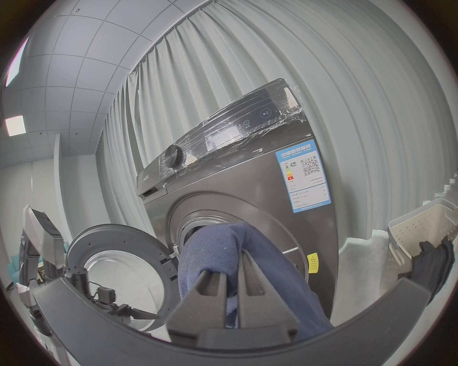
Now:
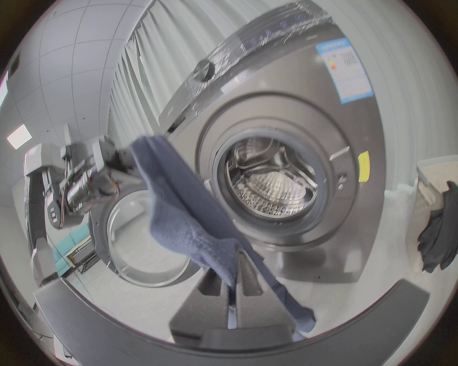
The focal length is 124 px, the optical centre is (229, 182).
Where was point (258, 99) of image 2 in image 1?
[217, 196]
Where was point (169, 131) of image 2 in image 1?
[144, 195]
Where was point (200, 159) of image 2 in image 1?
[170, 228]
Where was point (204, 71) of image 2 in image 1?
[172, 158]
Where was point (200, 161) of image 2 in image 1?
[170, 230]
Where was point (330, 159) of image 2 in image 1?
[280, 255]
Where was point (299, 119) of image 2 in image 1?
[251, 220]
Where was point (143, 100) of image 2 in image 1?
[132, 137]
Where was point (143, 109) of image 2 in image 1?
[131, 147]
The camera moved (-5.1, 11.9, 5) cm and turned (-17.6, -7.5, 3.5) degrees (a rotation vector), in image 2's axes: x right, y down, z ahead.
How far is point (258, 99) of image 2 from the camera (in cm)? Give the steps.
In image 1: (217, 196)
Lens distortion: too large to triangulate
Depth: about 22.3 cm
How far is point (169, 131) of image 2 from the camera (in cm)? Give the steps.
In image 1: (144, 195)
Lens distortion: too large to triangulate
Depth: about 40.7 cm
